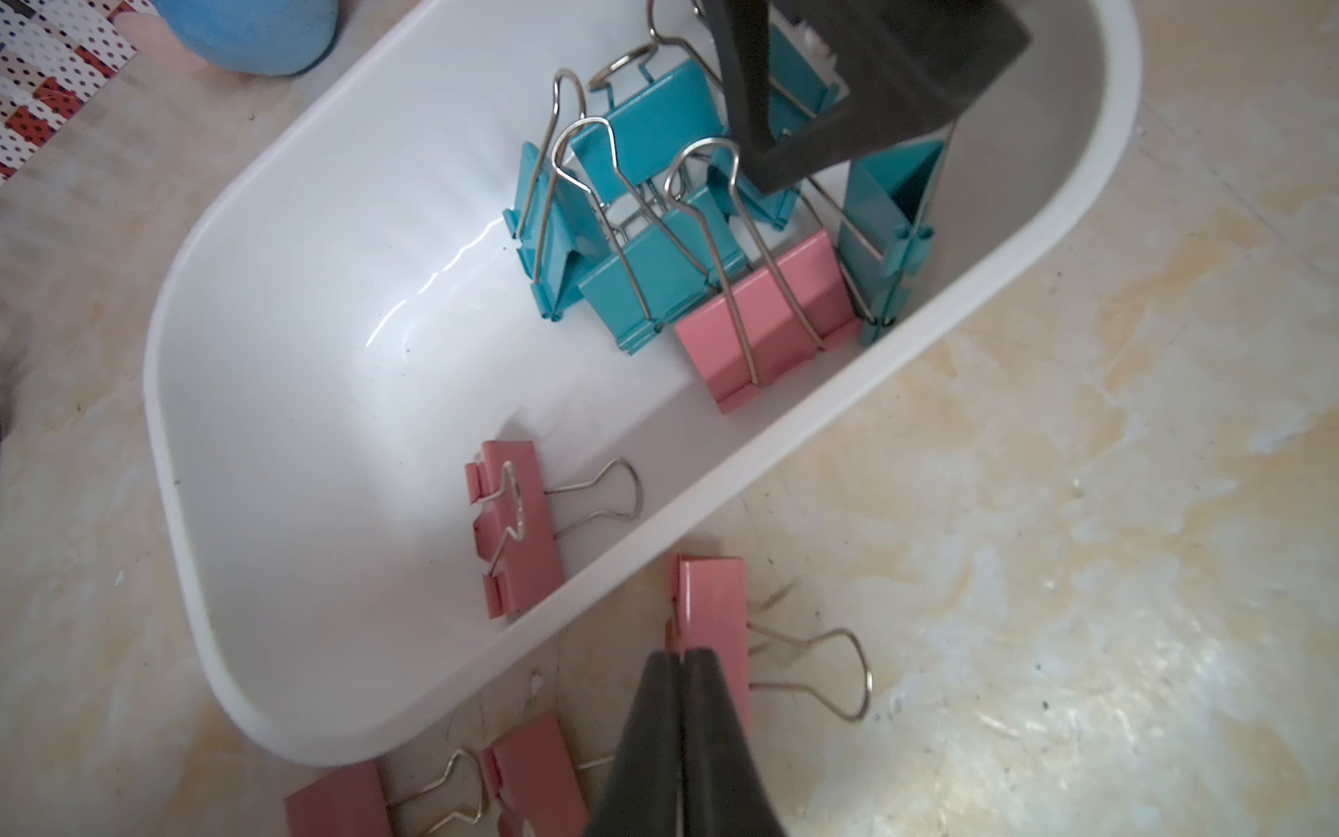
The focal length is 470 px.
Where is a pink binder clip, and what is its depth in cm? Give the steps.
Location: (513, 524)
Edge pixels: (474, 532), (642, 506)
Size in the image = √((642 - 474)² + (532 - 506)²) = 170 px
True size ≈ 5.7 cm
Distance = focal length × true size / size in the image = 470 × 5.7 / 170 = 15.8 cm
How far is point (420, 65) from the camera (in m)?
0.15
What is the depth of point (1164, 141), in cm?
14.0
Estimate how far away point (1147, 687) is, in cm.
11.7
